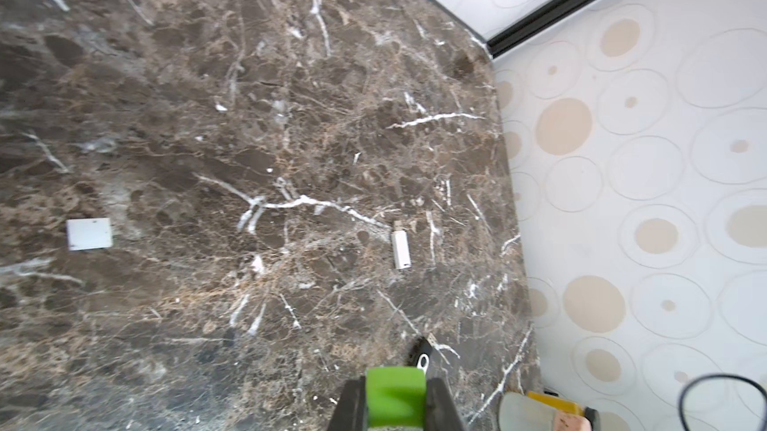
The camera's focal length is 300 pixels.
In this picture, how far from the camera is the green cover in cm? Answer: 8.6 centimeters
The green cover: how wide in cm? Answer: 1.7 centimeters
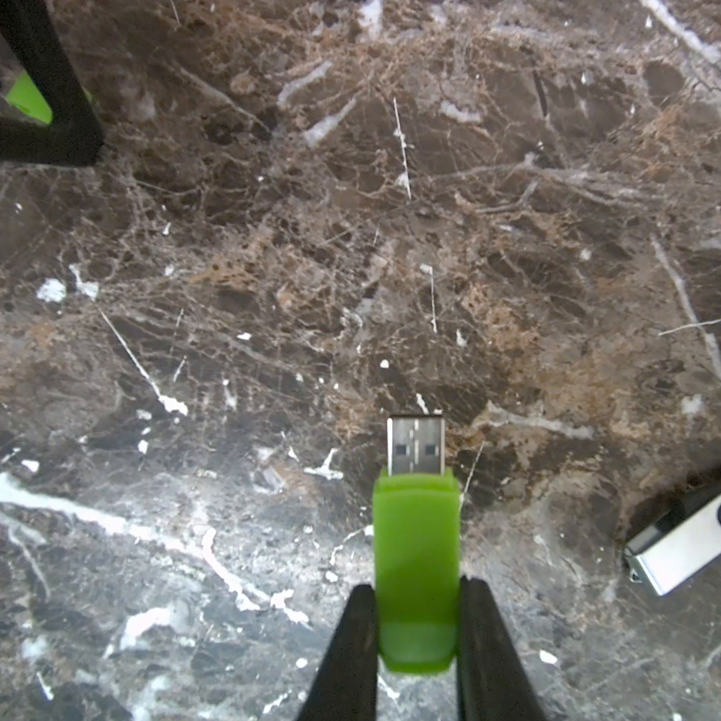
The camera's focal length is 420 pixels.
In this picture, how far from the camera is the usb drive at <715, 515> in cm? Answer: 15.0 centimeters
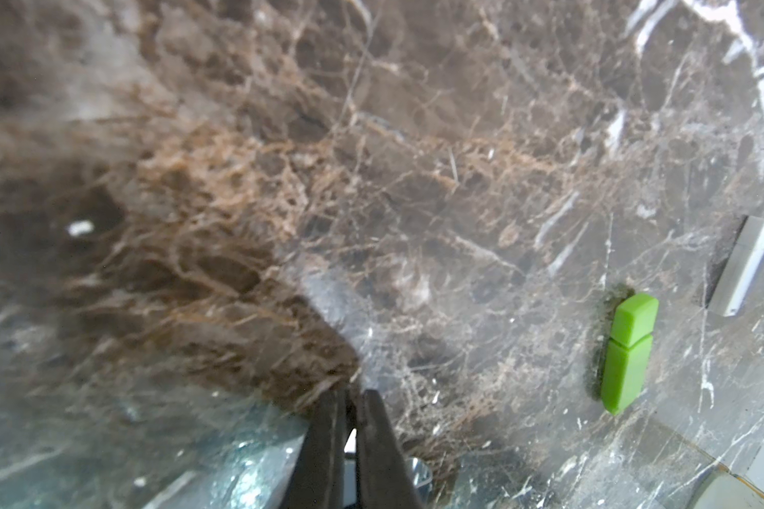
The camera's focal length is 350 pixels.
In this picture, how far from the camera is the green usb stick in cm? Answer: 15.4 centimeters
